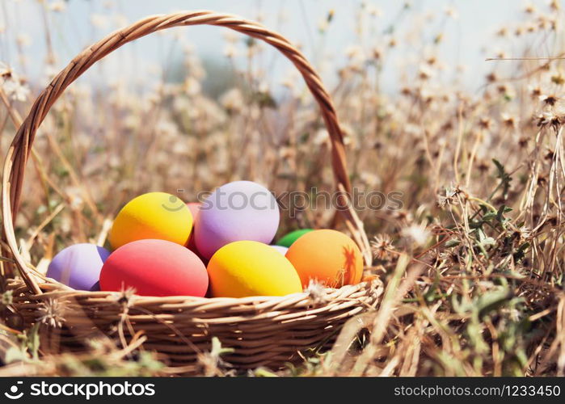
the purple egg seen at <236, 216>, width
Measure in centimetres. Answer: About 4 centimeters
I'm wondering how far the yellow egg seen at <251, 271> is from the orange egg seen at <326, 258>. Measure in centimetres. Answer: About 5 centimeters
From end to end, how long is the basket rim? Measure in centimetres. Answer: About 19 centimeters
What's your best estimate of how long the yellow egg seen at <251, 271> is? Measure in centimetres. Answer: About 5 centimeters
